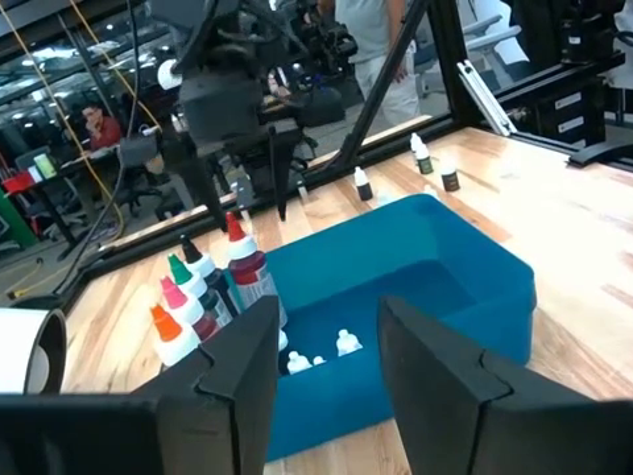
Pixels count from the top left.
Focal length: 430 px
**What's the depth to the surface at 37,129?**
roughly 335.3 centimetres

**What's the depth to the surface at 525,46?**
roughly 202.4 centimetres

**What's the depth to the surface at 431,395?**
roughly 7.4 centimetres

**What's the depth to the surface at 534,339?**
roughly 30.1 centimetres

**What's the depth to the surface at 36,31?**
roughly 315.0 centimetres

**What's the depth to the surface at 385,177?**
roughly 68.0 centimetres

